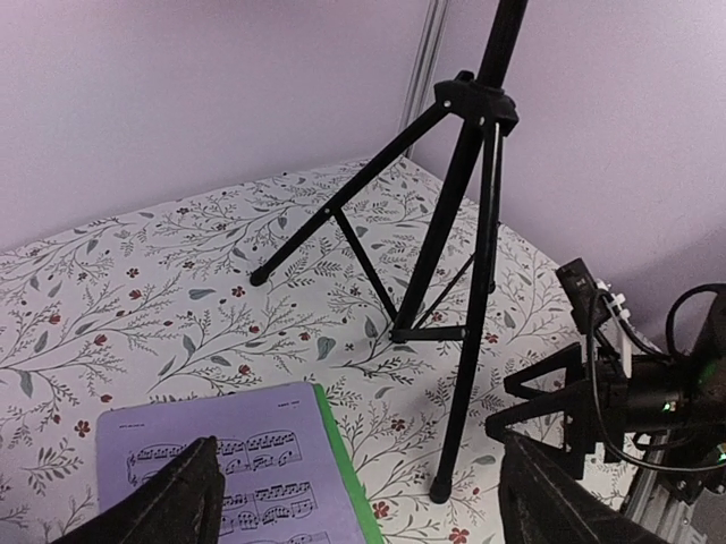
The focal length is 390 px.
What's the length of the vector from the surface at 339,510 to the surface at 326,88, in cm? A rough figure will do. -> 63 cm
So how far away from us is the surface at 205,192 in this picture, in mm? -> 610 mm
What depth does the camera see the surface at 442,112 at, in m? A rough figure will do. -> 0.26 m
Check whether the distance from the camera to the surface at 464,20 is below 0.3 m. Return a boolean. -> false
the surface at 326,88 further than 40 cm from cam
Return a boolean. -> true
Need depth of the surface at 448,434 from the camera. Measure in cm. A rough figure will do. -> 28 cm
